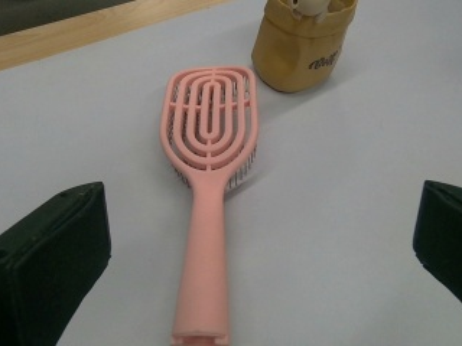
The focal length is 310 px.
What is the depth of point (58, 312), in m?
0.066
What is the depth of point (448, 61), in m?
0.353
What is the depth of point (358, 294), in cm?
20.1
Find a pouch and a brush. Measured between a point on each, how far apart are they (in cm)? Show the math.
Pouch: at (302, 45), depth ≈ 26.2 cm
Brush: at (211, 188), depth ≈ 21.3 cm
Gap in the image plane ≈ 13.9 cm
Depth gap = 26.2 - 21.3 = 4.9 cm
Total distance = sqrt(gap in the image plane^2 + depth gap^2) = sqrt(13.9^2 + 4.9^2) = 14.7 cm
